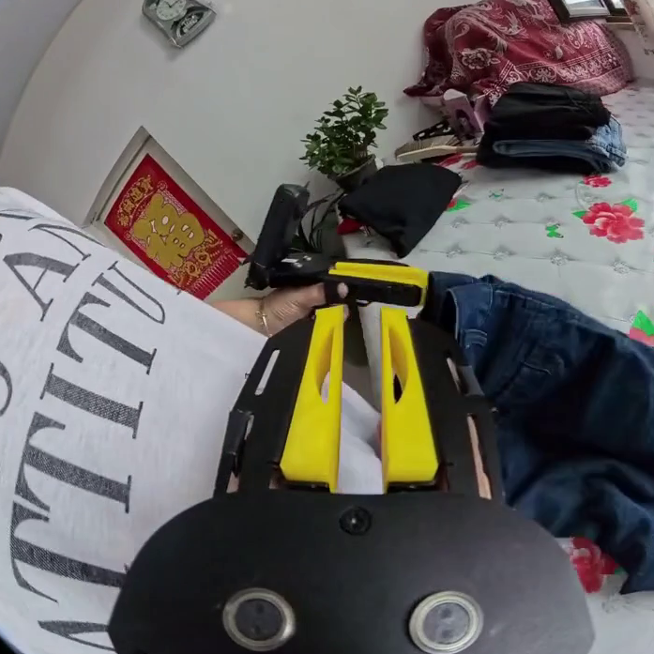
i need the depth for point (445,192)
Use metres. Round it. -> Roughly 0.73 meters.
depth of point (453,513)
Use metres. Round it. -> Roughly 0.04 meters.
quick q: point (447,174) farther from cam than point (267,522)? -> Yes.
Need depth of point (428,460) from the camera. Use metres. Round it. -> Roughly 0.06 meters.
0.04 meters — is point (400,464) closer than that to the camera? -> No.
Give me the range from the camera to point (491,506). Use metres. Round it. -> Roughly 0.04 meters.
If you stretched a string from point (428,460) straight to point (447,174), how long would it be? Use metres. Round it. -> Roughly 0.94 meters.
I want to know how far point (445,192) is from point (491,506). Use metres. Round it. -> Roughly 0.90 meters.
